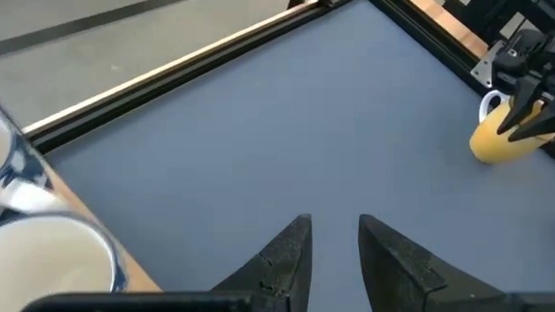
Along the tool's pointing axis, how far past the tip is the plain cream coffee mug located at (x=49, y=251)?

About 6.3 cm

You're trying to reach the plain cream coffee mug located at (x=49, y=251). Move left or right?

Left

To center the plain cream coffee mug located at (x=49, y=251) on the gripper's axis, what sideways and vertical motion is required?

Left: 16.7 cm, down: 5.4 cm

